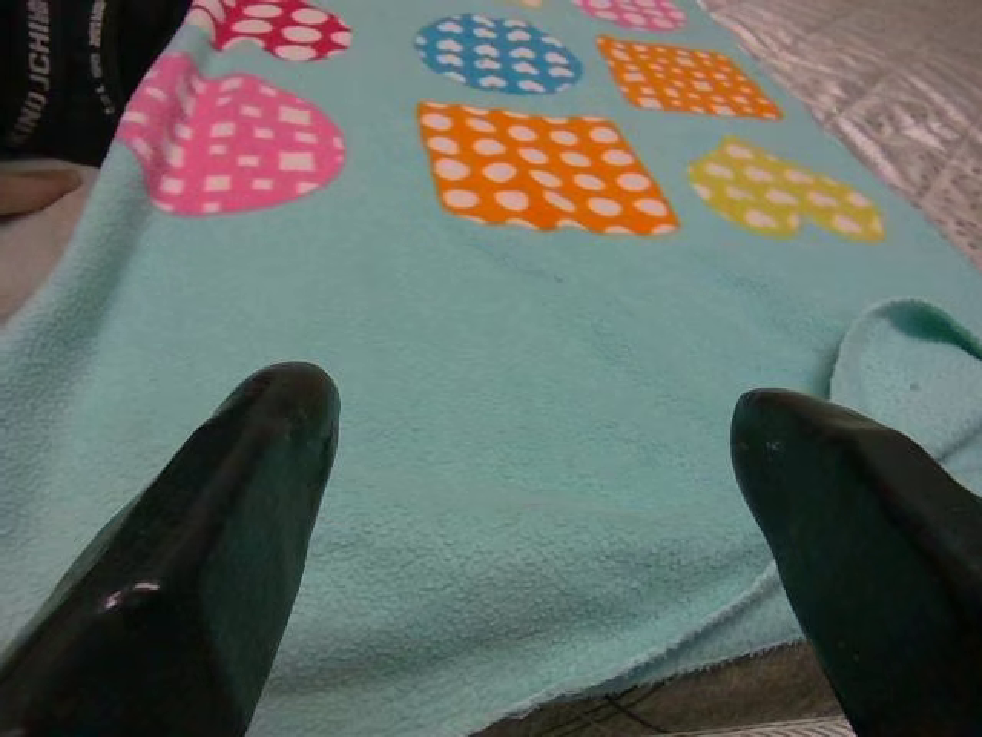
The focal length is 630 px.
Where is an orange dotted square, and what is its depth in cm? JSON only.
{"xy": [540, 172], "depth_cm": 36.7}
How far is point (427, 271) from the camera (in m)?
0.28
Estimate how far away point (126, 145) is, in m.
0.28
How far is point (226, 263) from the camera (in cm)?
26.4
